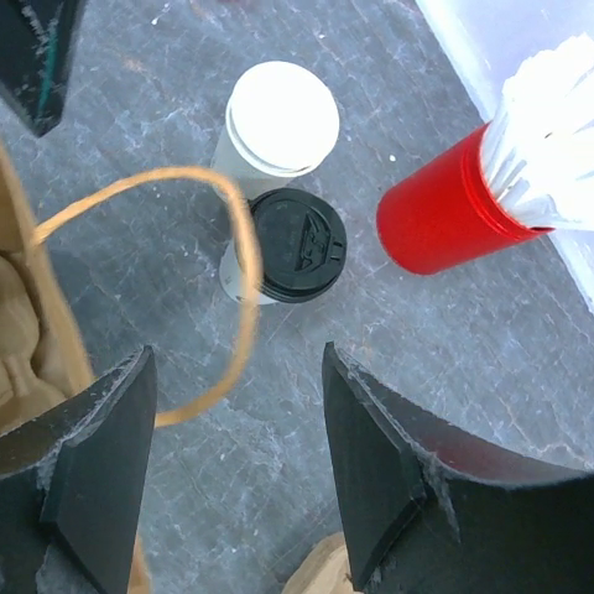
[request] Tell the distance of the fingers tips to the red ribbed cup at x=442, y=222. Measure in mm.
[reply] 388
